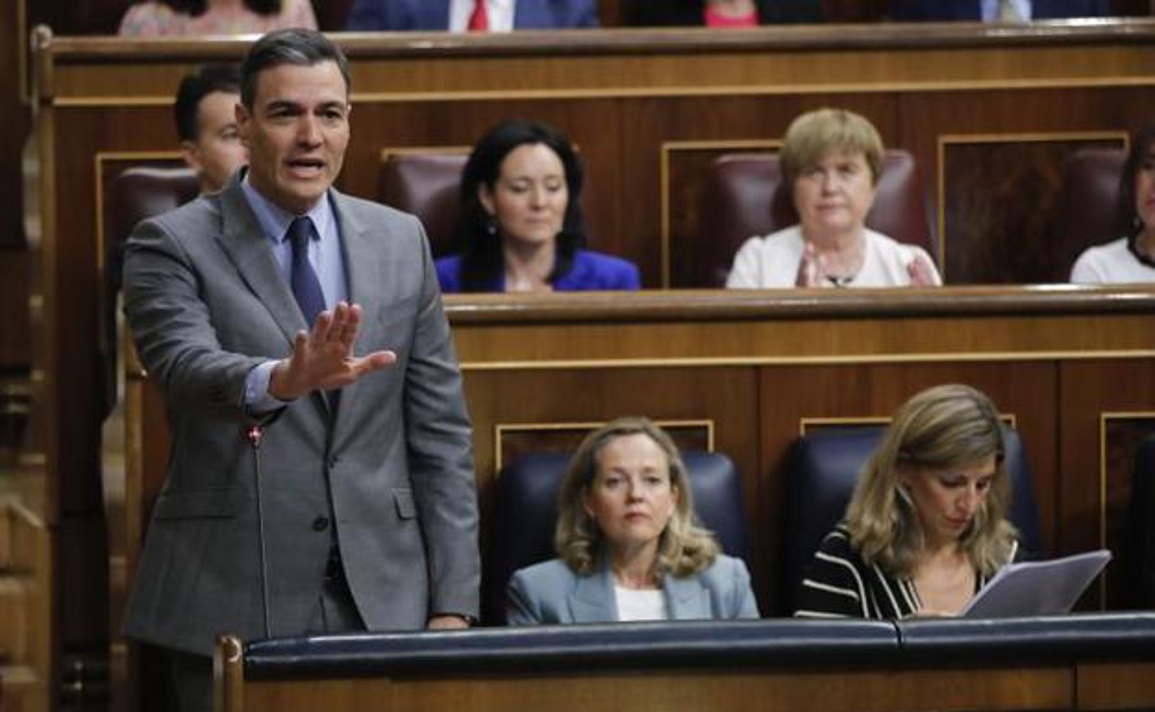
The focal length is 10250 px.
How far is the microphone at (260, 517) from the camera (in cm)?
1685.8
